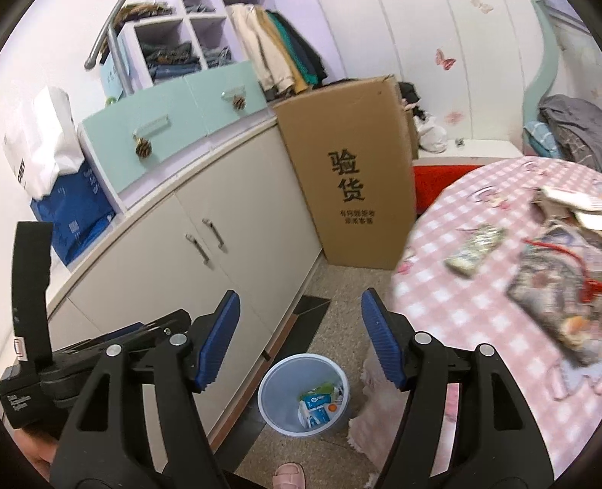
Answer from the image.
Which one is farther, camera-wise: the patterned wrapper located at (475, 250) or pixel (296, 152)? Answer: pixel (296, 152)
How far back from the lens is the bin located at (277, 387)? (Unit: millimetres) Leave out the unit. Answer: 615
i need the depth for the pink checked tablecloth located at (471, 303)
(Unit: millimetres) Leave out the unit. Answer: 136
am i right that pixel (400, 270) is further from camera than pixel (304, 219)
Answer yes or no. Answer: No.
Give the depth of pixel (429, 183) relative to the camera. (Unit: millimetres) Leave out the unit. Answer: 1045
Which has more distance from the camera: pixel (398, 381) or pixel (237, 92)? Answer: pixel (237, 92)
